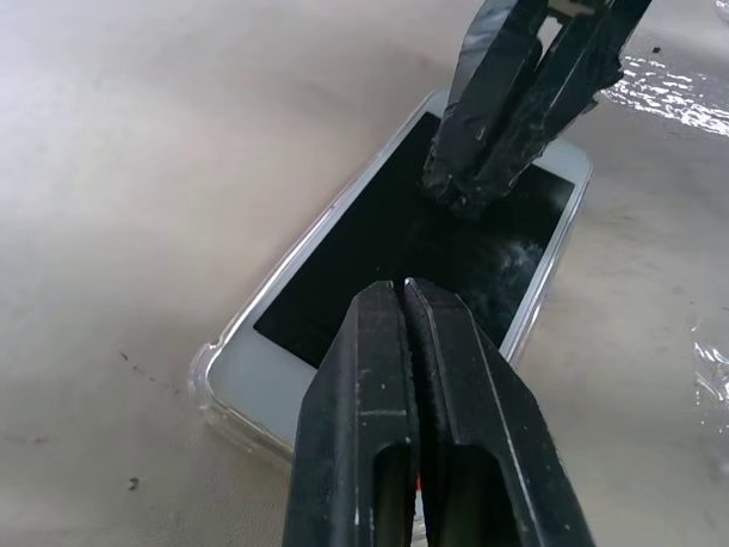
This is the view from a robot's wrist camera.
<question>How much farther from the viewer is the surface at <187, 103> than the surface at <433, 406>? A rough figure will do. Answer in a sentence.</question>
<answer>The surface at <187, 103> is farther from the camera than the surface at <433, 406> by 9cm.</answer>
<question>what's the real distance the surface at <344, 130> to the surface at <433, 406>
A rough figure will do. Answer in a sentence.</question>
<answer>The surface at <344, 130> and the surface at <433, 406> are 11cm apart.</answer>
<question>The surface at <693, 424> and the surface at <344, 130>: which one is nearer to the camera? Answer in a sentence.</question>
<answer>Looking at the surface at <693, 424> and the surface at <344, 130>, what sits nearer the lens is the surface at <693, 424>.</answer>
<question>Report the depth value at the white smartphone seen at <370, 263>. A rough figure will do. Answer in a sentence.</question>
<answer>In camera coordinates, the white smartphone seen at <370, 263> has a depth of 12cm.</answer>
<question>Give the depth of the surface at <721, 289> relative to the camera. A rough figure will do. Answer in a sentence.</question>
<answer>The surface at <721, 289> appears at a camera distance of 15cm.</answer>
